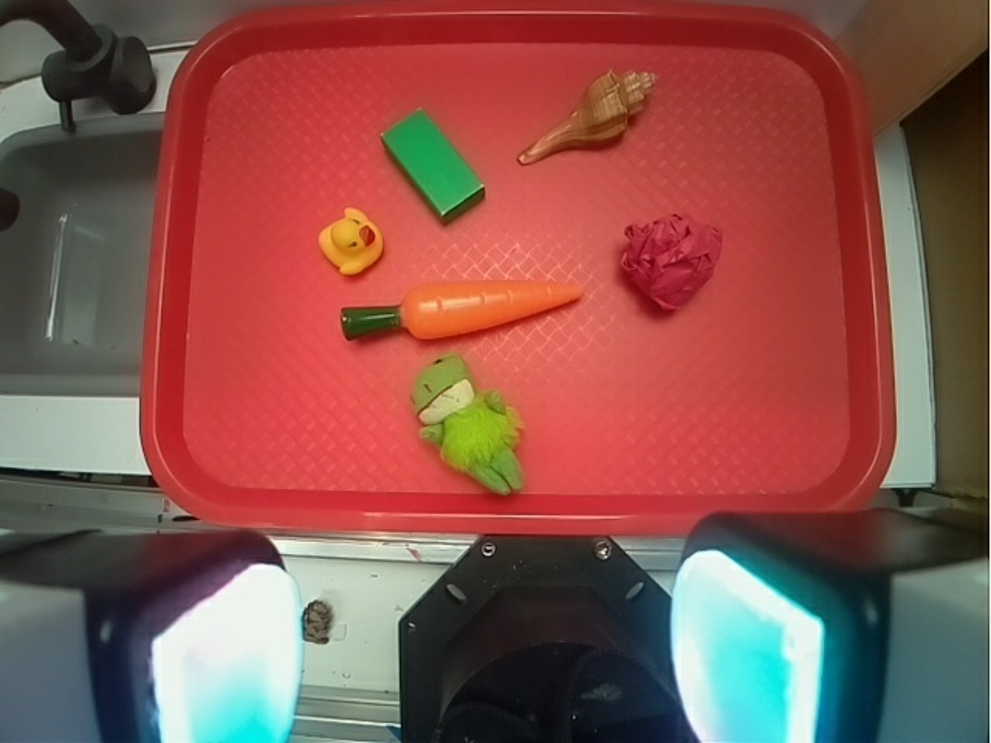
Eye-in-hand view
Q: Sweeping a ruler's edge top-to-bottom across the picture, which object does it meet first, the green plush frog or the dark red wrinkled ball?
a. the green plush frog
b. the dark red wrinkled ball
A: b. the dark red wrinkled ball
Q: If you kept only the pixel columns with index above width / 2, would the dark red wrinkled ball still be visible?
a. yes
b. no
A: a. yes
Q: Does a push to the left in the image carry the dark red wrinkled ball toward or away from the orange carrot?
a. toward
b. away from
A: a. toward
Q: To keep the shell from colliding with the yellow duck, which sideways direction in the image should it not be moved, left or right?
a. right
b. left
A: b. left
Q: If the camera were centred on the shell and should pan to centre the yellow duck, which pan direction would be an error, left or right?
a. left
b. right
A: b. right
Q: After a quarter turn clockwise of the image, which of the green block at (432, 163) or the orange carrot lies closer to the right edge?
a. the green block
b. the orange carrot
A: a. the green block
